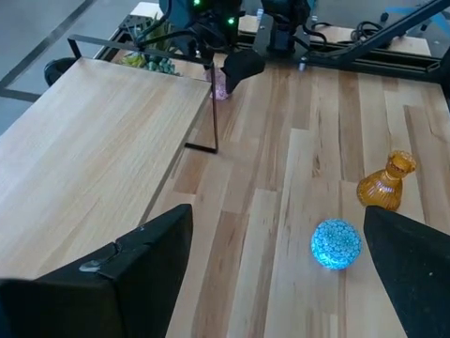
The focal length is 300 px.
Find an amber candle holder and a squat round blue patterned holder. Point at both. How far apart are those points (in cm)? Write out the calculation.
Amber candle holder: pixel (380, 186), depth ~ 46.4 cm
Squat round blue patterned holder: pixel (337, 238), depth ~ 40.1 cm
Offset in the image plane ~ 10.7 cm
Depth offset = 46.4 - 40.1 = 6.3 cm
Total distance = sqrt(offset in the image plane**2 + depth offset**2) = sqrt(10.7**2 + 6.3**2) = 12.4 cm
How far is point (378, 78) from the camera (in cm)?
68.0
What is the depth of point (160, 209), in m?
0.460
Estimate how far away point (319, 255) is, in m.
0.401
